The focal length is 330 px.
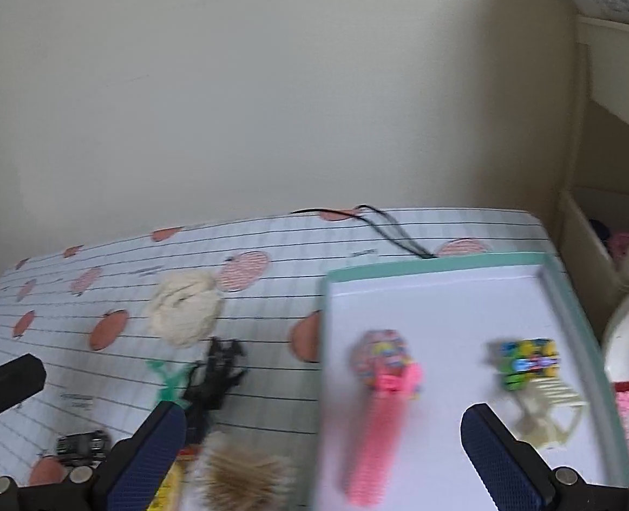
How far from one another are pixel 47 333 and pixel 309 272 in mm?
437

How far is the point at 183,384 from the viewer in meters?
0.268

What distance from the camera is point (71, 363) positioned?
1.108 feet

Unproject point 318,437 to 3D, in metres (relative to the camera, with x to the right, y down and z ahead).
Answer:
(0.002, 0.137, 0.226)

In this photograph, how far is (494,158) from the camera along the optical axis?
423 mm

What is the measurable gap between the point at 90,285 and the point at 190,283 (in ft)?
0.890

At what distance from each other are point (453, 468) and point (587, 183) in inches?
18.14

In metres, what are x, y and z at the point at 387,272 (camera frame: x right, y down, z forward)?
(0.070, 0.015, 0.316)

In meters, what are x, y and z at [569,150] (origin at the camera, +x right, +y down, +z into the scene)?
(0.373, -0.175, 0.372)

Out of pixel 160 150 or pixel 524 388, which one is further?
pixel 160 150

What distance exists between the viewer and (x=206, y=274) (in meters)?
0.357

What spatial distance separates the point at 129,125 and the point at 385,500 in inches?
24.13

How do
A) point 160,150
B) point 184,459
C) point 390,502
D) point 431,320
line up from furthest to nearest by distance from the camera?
1. point 160,150
2. point 431,320
3. point 184,459
4. point 390,502

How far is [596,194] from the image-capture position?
1.237 ft

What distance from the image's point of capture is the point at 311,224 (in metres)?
0.445

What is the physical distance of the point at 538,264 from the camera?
286 mm

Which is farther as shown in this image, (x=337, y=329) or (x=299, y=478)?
(x=337, y=329)

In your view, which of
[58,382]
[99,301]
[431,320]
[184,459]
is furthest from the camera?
[99,301]

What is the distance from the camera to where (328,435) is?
223mm

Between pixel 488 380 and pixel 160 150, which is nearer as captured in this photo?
pixel 488 380

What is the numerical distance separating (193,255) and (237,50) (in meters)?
0.297

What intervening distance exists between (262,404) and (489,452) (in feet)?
0.717

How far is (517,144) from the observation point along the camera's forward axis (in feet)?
1.309
